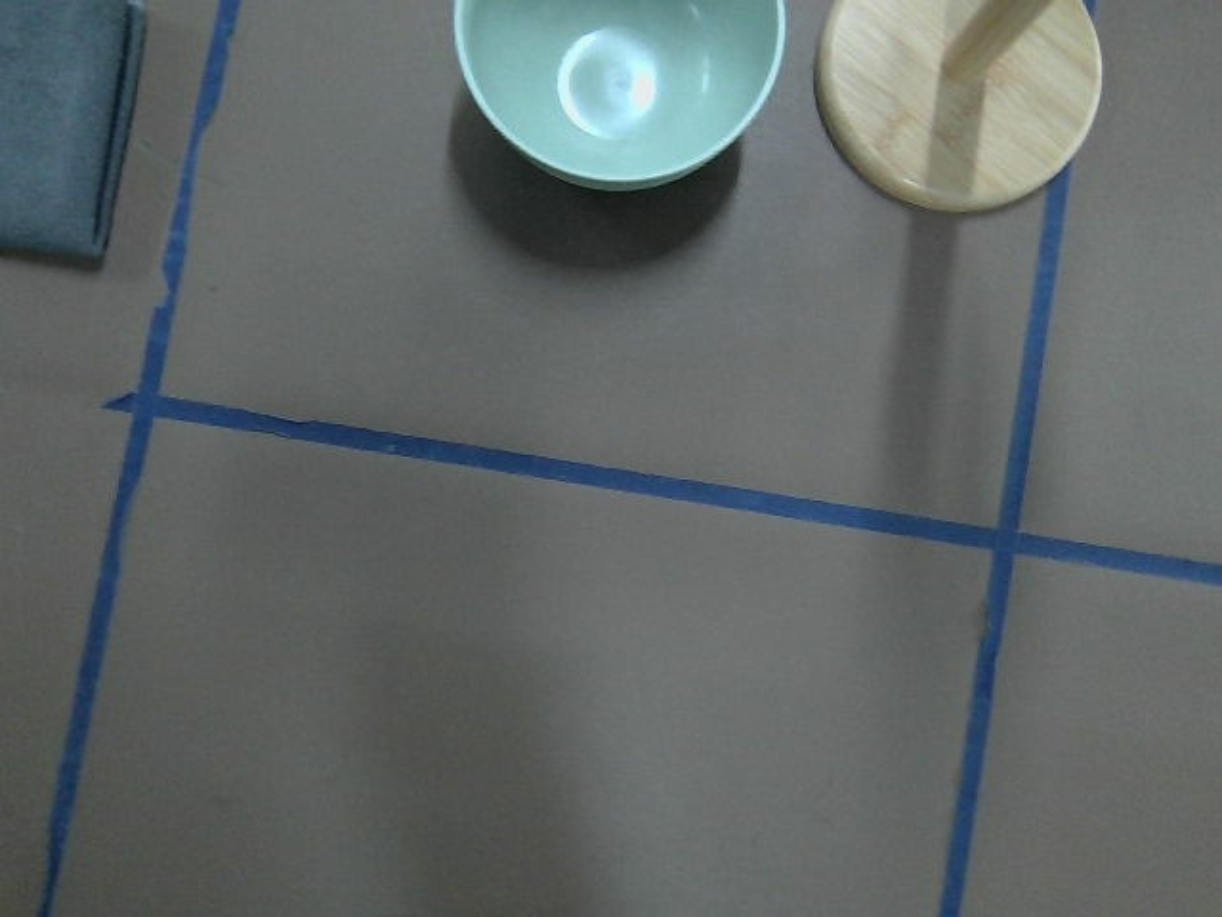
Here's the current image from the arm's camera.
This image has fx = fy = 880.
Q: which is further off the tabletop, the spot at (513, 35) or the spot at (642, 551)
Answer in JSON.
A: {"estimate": "spot at (513, 35)"}
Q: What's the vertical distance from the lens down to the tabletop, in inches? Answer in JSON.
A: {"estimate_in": 16.0}
